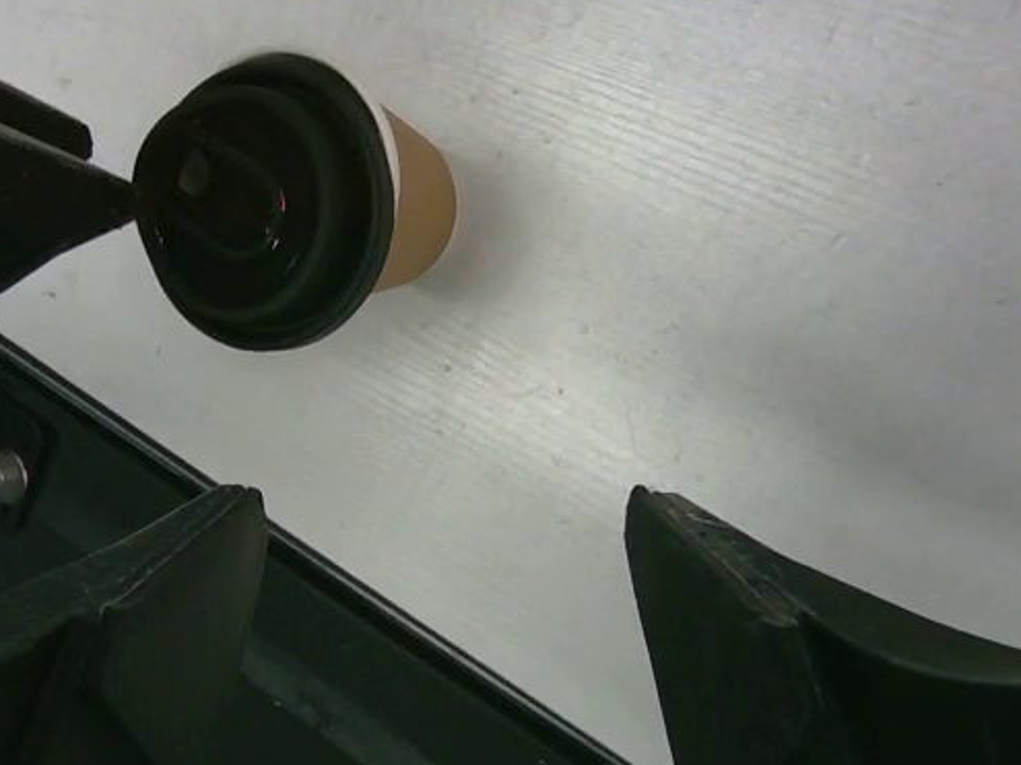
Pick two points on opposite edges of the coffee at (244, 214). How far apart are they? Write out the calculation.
Real size ≈ 8.3 cm
Edges: (148, 251), (389, 159)
Size in the image = √((389 - 148)² + (251 - 159)²) = 258 px
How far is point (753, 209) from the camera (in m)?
0.29
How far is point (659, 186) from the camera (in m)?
0.30
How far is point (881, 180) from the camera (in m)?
0.28
